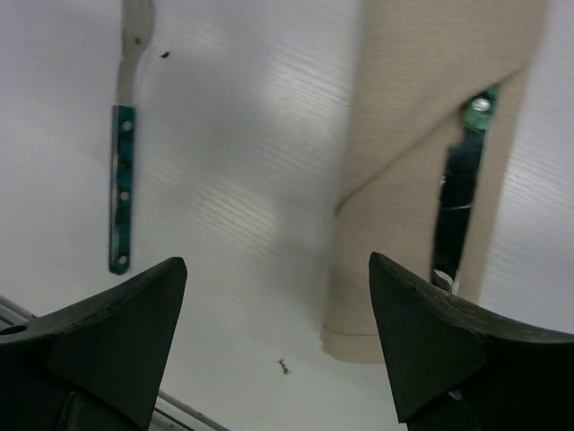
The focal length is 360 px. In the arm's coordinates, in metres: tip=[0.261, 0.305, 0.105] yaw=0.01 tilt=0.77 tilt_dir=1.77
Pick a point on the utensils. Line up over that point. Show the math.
Utensils: pixel (457, 197)
Where the gripper would land: (303, 234)
Error right in the image ~ 0.085 m
Error up in the image ~ 0.024 m
Image right, in the arm's axes = (cos(yaw), sin(yaw)) = (cos(0.01), sin(0.01)) = (1.000, 0.010)
Image up, in the arm's axes = (-sin(yaw), cos(yaw)) = (-0.010, 1.000)
Move = error right * image right + error up * image up = 0.085 * (1.000, 0.010) + 0.024 * (-0.010, 1.000) = (0.085, 0.025) m
New position = tip + move = (0.261, 0.305) + (0.085, 0.025) = (0.346, 0.330) m
Distance to move = sqrt(0.085**2 + 0.025**2) = 0.089 m
Lined up before the move (within 0.02 m)? 0.089 >= 0.02, so no
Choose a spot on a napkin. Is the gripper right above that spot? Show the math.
Napkin: pixel (421, 153)
Where the gripper would land: (303, 234)
Error right in the image ~ 0.065 m
Error up in the image ~ 0.047 m
Image right, in the arm's axes = (cos(yaw), sin(yaw)) = (cos(0.01), sin(0.01)) = (1.000, 0.010)
Image up, in the arm's axes = (-sin(yaw), cos(yaw)) = (-0.010, 1.000)
Move = error right * image right + error up * image up = 0.065 * (1.000, 0.010) + 0.047 * (-0.010, 1.000) = (0.065, 0.048) m
New position = tip + move = (0.261, 0.305) + (0.065, 0.048) = (0.326, 0.353) m
Distance to move = sqrt(0.065**2 + 0.048**2) = 0.081 m
Lined up (within 0.02 m)? 0.081 >= 0.02, so no
